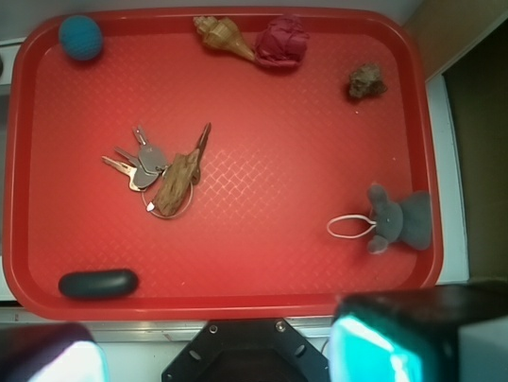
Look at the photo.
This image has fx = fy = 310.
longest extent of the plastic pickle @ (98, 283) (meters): 0.069
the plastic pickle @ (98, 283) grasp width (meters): 0.025
